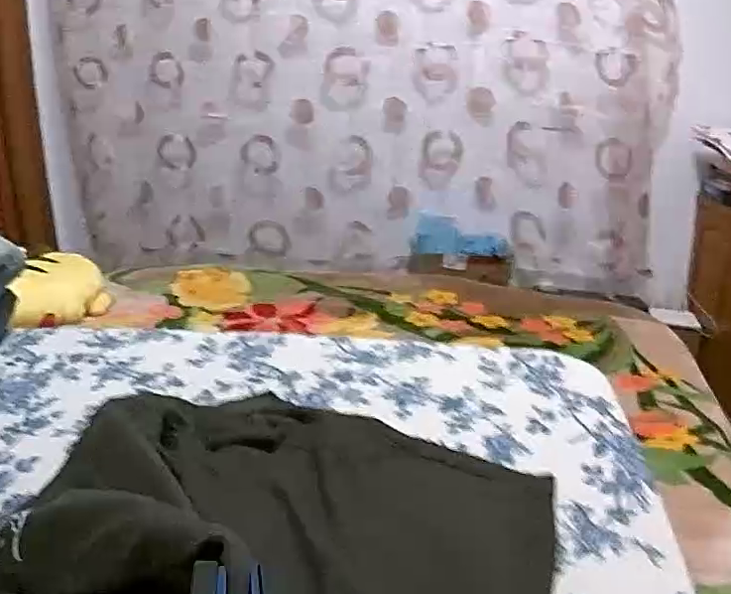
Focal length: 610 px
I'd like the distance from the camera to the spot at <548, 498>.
0.3 m.
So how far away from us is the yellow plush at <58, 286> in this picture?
1.2 m.
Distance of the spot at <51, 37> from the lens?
2.1 m.
